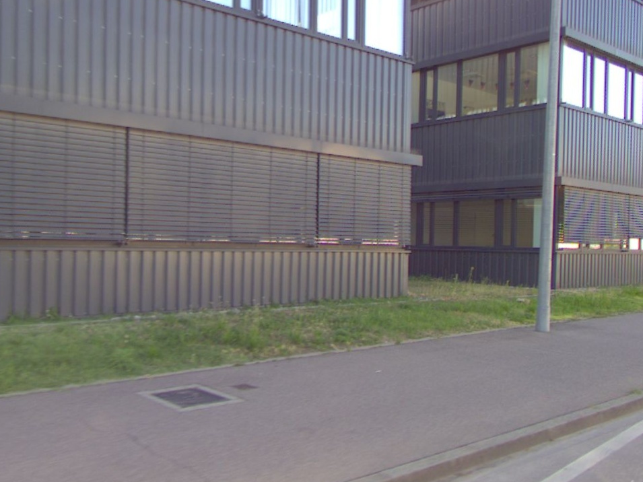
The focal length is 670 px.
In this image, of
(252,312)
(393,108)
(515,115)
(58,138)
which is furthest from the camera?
(515,115)

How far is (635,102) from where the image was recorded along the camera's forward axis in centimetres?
2098

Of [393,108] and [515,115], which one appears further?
[515,115]

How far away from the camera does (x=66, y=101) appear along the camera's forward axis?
8178 millimetres

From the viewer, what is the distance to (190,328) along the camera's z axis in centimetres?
818

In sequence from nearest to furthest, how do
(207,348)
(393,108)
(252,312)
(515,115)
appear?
(207,348) < (252,312) < (393,108) < (515,115)

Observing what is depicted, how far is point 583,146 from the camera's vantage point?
18.6 meters

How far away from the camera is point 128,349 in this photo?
703 centimetres

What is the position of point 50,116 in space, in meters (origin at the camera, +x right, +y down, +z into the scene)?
(-3.43, -1.53, 8.08)

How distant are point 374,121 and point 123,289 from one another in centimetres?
594

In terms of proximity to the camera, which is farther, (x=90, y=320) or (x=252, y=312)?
(x=252, y=312)

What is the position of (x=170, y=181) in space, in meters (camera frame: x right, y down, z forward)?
(-2.17, -0.82, 9.38)

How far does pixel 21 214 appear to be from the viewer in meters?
7.81

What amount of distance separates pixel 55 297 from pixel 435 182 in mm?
13878

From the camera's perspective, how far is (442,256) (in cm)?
2025

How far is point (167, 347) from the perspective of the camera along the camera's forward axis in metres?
7.33

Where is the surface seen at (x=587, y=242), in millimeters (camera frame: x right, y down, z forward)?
(6784, 39, 18954)

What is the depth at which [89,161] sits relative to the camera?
8462 millimetres

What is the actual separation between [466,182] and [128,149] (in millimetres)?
12363

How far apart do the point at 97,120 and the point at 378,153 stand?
5.67 m

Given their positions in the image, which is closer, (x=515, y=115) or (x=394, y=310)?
(x=394, y=310)

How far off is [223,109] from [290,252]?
2.57 m

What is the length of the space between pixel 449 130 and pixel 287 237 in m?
10.4
